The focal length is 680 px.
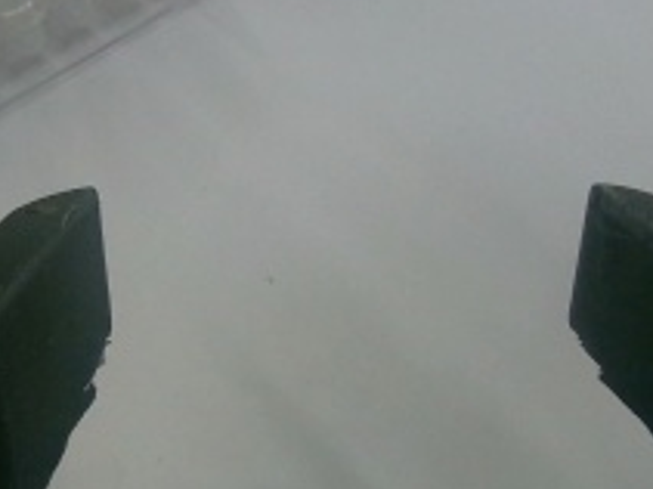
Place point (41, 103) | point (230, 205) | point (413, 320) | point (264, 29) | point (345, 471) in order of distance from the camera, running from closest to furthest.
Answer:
point (345, 471) → point (413, 320) → point (230, 205) → point (41, 103) → point (264, 29)

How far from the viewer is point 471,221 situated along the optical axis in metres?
0.225

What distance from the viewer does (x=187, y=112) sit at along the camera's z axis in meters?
0.251

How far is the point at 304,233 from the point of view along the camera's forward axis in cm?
22.1

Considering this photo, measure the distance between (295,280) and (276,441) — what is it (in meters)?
0.051

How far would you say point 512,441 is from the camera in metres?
0.185

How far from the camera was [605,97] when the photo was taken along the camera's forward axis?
257mm

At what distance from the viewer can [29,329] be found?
74 millimetres

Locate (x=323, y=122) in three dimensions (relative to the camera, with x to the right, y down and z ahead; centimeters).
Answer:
(-0.1, -4.5, 24.9)

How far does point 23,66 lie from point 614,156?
224mm

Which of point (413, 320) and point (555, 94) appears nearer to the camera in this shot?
point (413, 320)

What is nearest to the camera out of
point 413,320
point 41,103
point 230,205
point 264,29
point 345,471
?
point 345,471

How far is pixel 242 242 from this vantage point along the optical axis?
0.718 ft

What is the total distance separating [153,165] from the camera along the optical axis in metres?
0.236

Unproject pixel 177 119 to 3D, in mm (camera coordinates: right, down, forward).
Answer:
(-56, -47, 249)

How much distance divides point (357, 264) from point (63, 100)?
133 mm

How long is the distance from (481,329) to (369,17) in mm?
147

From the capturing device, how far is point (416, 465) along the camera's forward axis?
0.591ft

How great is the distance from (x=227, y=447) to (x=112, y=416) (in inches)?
1.33

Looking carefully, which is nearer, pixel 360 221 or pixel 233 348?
pixel 233 348

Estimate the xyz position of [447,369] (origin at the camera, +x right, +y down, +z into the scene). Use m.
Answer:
(0.034, 0.036, 0.196)

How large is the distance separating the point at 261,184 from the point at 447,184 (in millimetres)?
64

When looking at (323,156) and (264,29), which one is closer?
(323,156)
